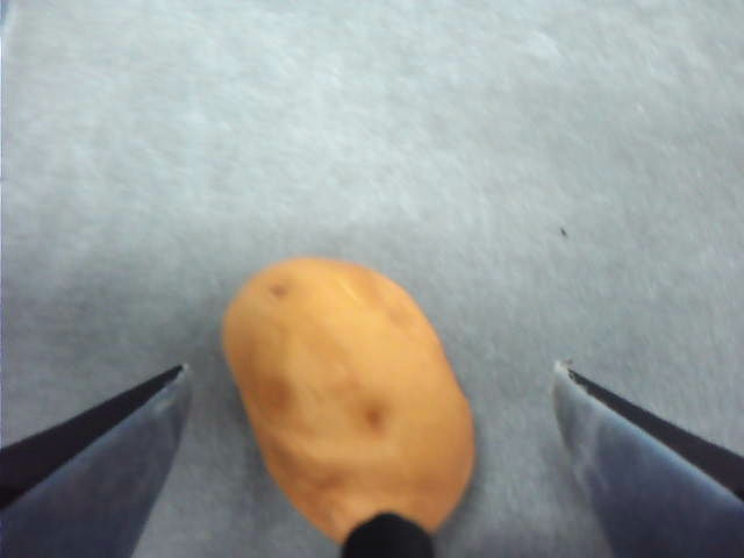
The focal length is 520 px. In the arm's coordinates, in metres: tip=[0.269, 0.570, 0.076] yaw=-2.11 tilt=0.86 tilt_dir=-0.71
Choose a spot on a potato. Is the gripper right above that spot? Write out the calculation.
Potato: pixel (349, 402)
Spot straight below the gripper: (380, 378)
Gap right in the picture ≈ -0.008 m
Gap up in the picture ≈ -0.007 m
Picture right, in the arm's axes = (cos(yaw), sin(yaw)) = (cos(-2.11), sin(-2.11)) = (-0.513, -0.858)
Picture up, in the arm's axes = (-sin(yaw), cos(yaw)) = (0.858, -0.513)
Move = gap right × picture right + gap up × picture up = -0.008 × (-0.513, -0.858) + (-0.007) × (0.858, -0.513) = (-0.002, 0.010) m
Goal = tip + move = (0.269, 0.570) + (-0.002, 0.010) = (0.267, 0.580) m
Length of the move = √((-0.002)² + 0.010²) = 0.010 m
Lined up (within 0.02 m)? 0.010 < 0.02, so yes
